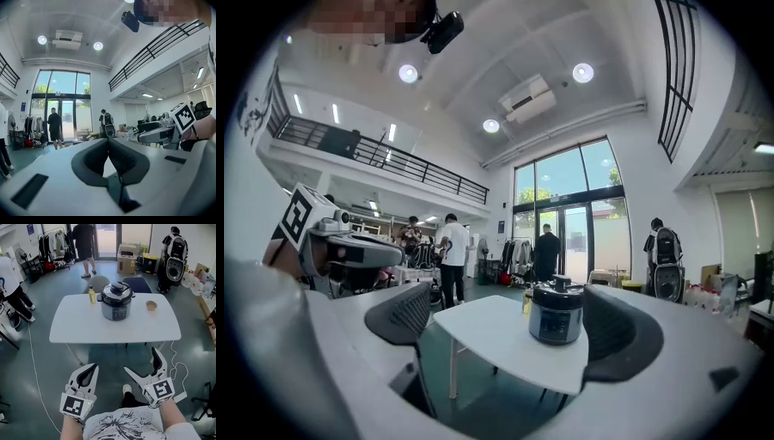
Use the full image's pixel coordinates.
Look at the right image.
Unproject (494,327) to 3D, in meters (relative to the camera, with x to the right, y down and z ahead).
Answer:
(-0.044, 0.647, 0.674)

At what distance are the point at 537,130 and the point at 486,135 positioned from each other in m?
2.514

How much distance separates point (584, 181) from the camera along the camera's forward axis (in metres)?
3.866

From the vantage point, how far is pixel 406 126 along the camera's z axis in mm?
3889

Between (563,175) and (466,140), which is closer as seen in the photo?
(563,175)

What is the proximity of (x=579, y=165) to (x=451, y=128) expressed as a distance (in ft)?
18.692

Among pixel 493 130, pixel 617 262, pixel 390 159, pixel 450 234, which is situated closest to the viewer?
pixel 450 234

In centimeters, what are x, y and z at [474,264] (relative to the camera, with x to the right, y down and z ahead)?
(-117.5, 186.6, 565.8)

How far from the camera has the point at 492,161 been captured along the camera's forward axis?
20.202 ft

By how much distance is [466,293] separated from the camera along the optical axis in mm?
3594

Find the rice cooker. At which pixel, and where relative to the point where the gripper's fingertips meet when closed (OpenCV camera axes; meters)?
[556, 313], offset (0.244, 0.333, 0.360)

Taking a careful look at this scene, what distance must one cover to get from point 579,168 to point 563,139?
4.291ft

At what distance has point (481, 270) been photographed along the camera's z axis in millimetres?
5303

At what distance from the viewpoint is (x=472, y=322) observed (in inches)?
28.71

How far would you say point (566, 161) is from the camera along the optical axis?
4.460m

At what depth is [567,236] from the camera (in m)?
3.993

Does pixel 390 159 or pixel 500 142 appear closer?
pixel 390 159

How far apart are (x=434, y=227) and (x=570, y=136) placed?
27.471ft
